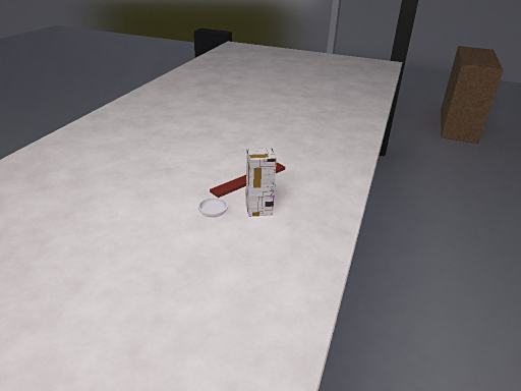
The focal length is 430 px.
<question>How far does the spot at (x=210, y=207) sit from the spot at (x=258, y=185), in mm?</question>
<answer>115</answer>
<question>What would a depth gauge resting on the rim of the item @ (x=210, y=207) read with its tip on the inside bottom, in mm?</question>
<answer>9</answer>
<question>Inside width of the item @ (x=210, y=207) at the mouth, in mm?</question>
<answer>50</answer>
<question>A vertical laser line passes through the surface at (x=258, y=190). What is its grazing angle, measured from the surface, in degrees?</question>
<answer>0</answer>
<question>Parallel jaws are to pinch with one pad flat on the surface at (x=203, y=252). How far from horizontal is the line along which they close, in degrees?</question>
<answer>90</answer>
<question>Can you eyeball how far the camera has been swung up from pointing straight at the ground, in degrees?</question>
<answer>58</answer>
